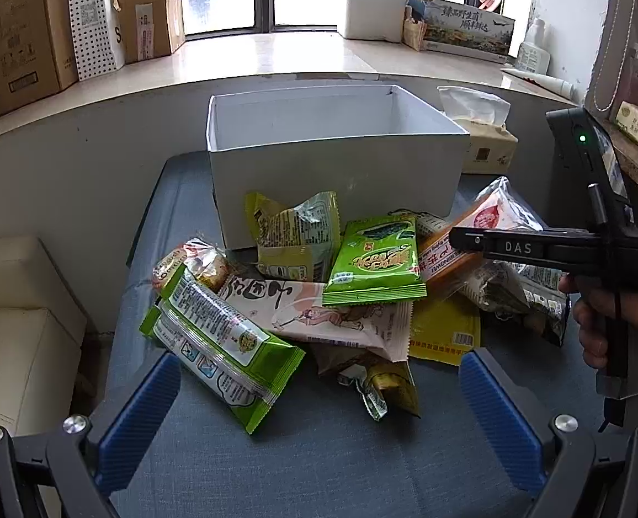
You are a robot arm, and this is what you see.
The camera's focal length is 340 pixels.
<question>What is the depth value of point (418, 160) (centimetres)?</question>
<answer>I'd say 35.0 centimetres.</answer>
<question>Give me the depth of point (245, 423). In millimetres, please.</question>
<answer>That's 242 millimetres.</answer>
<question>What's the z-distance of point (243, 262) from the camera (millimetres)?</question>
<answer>Point (243, 262) sits about 370 millimetres away.</answer>
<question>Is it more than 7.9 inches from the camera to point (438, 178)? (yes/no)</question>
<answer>yes</answer>
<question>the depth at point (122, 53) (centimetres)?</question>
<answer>I'd say 62.7 centimetres.</answer>
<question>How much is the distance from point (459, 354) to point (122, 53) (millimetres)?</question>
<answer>roughly 929 millimetres</answer>
